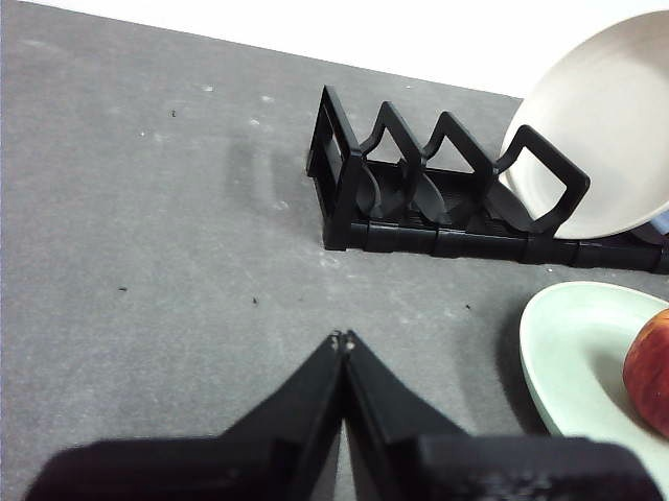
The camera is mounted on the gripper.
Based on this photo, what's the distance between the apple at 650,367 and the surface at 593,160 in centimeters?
21.6 centimeters
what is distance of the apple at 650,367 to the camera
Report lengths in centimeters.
26.4 centimeters
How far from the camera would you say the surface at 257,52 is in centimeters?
67.9 centimeters
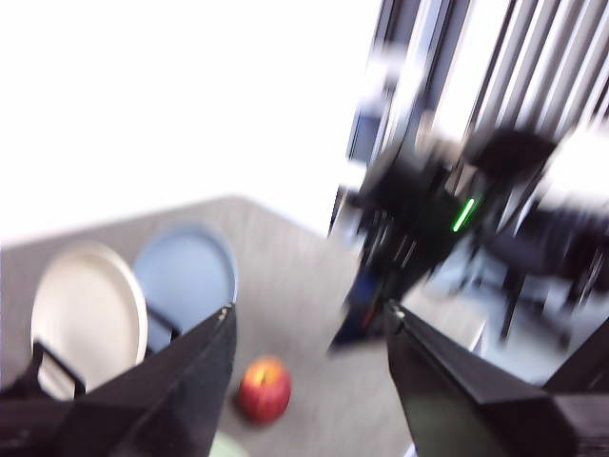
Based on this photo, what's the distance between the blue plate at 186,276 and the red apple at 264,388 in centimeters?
22.3 centimeters
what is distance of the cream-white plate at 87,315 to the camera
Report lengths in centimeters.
57.1 centimeters
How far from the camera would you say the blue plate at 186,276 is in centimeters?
68.2 centimeters
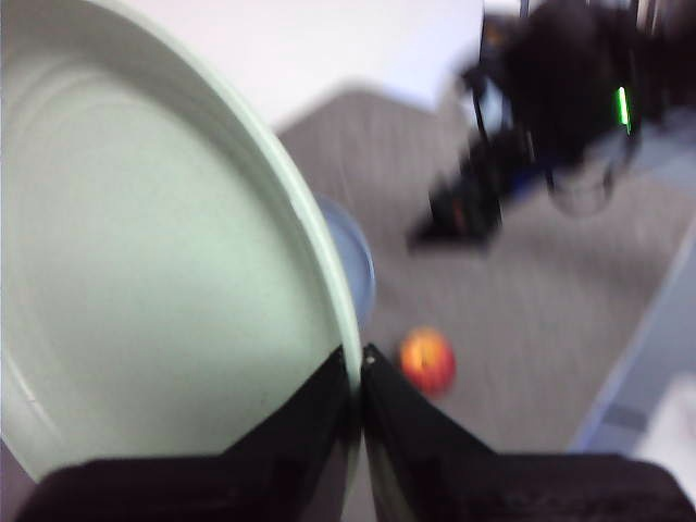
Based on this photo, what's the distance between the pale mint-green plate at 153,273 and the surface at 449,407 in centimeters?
54.8 centimeters
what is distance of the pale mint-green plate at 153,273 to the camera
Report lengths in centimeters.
16.1 centimeters
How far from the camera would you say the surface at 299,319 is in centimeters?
14.7 centimeters
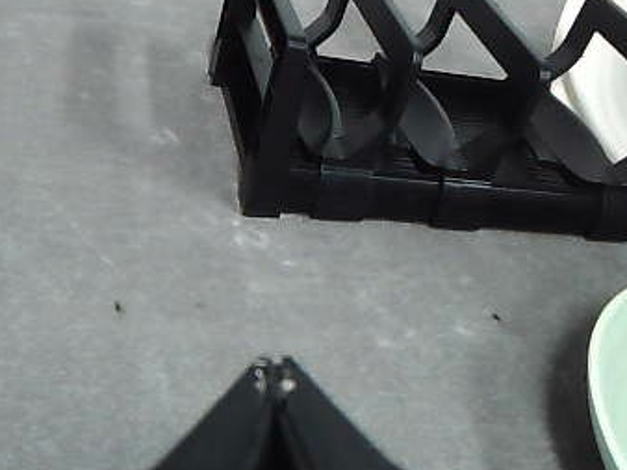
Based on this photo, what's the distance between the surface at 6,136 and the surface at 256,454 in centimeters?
28.0 centimeters
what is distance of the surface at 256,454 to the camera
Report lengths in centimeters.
10.4 centimeters
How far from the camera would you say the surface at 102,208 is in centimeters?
32.8 centimeters
